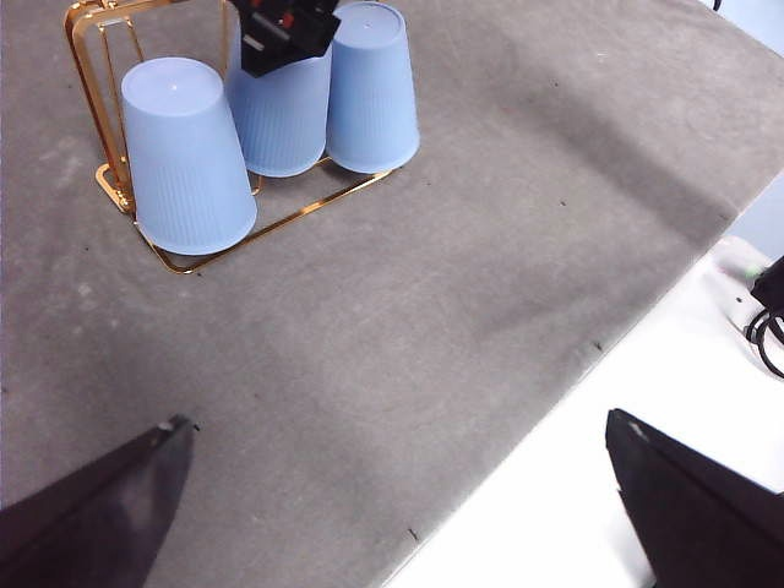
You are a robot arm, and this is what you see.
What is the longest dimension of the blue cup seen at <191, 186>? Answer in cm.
12.7 cm
